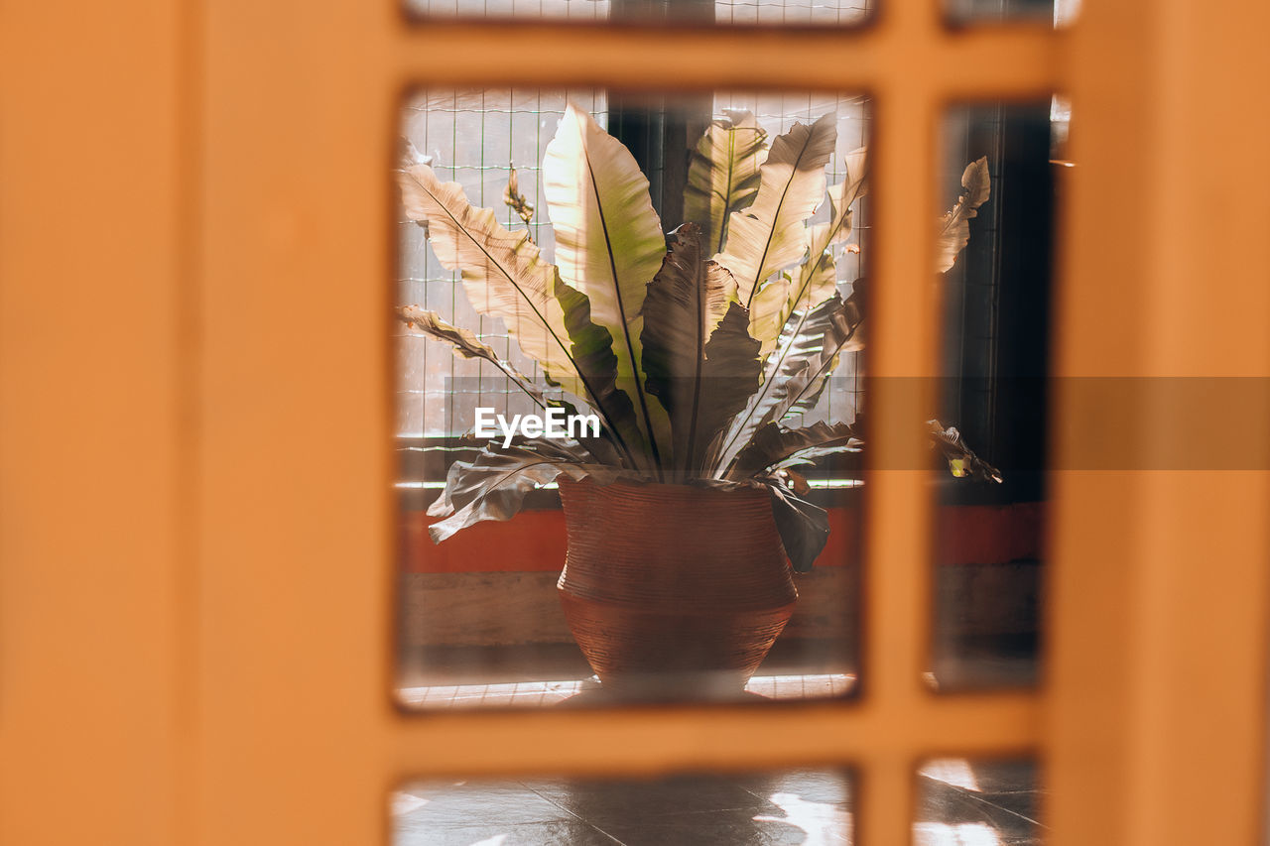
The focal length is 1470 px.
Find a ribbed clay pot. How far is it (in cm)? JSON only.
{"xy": [672, 586], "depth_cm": 215.5}
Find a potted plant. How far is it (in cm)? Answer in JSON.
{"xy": [667, 385], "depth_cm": 223.9}
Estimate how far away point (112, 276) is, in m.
0.977
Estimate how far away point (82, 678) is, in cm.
98.1
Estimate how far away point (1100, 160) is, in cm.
100.7
